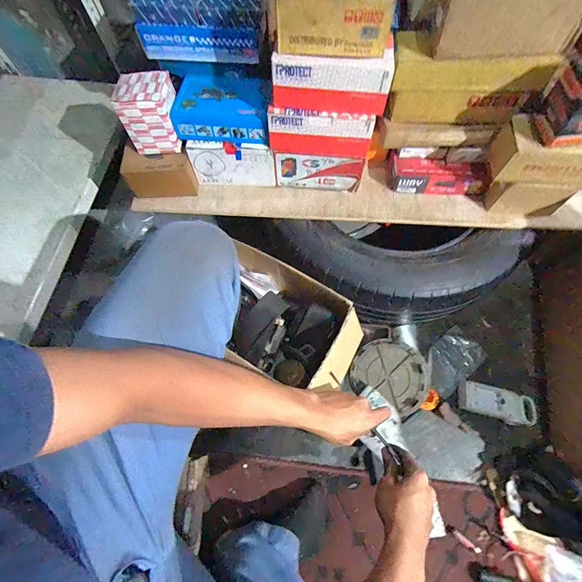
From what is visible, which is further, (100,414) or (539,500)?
(539,500)

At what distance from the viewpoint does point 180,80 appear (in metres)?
0.580

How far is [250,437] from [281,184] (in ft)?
1.790

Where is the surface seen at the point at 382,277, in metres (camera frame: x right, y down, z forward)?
(0.178, -0.026, 0.597)

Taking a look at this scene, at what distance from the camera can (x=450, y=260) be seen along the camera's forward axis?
1.979ft

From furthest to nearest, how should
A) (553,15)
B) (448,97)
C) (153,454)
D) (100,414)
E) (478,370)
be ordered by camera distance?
(478,370) → (448,97) → (553,15) → (153,454) → (100,414)

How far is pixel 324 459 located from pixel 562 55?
813 millimetres

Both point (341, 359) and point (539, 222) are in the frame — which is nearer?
point (341, 359)

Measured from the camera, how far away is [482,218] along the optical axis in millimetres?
628

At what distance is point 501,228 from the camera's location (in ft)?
2.043

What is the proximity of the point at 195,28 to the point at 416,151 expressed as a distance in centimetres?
46.6

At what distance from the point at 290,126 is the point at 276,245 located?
22.2cm

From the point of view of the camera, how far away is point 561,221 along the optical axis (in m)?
0.620

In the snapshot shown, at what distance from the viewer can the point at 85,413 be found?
9.86 inches

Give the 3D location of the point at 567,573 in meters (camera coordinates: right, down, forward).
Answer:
(0.486, 0.497, 0.537)

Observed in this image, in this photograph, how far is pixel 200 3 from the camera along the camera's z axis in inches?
20.34

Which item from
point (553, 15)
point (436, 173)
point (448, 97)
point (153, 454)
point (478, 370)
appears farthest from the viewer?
point (478, 370)

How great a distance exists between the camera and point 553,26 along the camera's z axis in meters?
0.428

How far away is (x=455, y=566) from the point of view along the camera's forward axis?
1.846 feet

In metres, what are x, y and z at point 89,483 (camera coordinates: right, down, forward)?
(-0.227, 0.217, 0.344)

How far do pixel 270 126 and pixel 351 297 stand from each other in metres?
0.345

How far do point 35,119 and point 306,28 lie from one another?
2.663 ft

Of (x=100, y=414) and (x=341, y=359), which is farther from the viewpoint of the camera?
(x=341, y=359)
